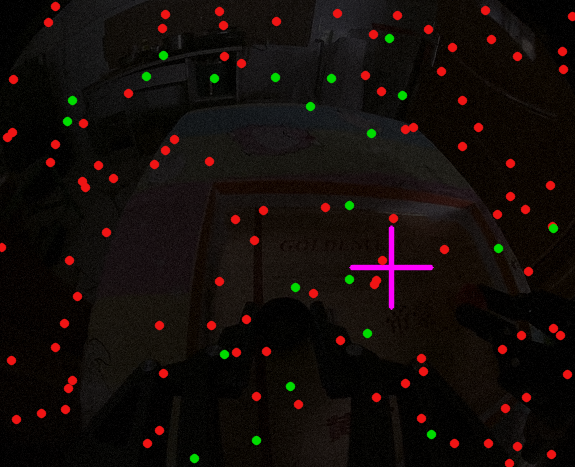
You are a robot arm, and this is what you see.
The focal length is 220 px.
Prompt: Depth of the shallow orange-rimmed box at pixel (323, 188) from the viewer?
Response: Around 0.182m

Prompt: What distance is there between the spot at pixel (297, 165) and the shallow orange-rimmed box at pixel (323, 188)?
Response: Around 0.083m

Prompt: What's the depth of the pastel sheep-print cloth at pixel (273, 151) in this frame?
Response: Around 0.263m

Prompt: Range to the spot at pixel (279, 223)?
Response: Around 0.187m

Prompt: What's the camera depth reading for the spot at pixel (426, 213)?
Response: Around 0.208m

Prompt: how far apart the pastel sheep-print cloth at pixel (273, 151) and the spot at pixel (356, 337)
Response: Around 0.235m

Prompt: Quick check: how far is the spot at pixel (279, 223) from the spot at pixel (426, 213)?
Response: Around 0.166m

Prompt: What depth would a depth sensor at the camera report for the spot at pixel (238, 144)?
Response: Around 0.271m

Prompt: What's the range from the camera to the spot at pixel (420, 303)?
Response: Around 0.150m

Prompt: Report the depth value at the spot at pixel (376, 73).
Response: Around 1.022m

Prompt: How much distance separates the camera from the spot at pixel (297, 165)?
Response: Around 0.247m

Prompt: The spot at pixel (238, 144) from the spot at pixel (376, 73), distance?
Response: Around 1.458m

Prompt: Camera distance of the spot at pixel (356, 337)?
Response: Around 0.135m

